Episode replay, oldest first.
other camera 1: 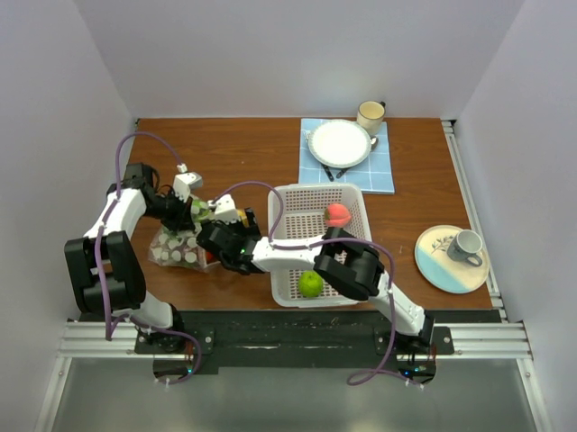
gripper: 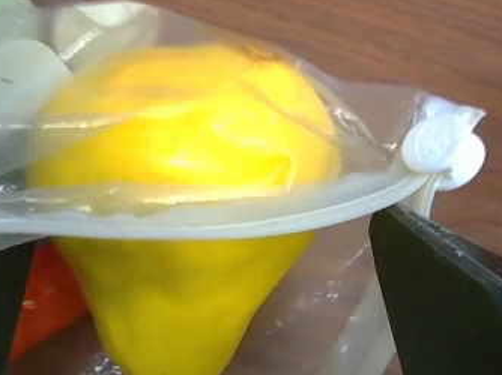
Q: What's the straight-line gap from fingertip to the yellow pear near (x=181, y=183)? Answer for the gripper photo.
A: approximately 3.5 cm
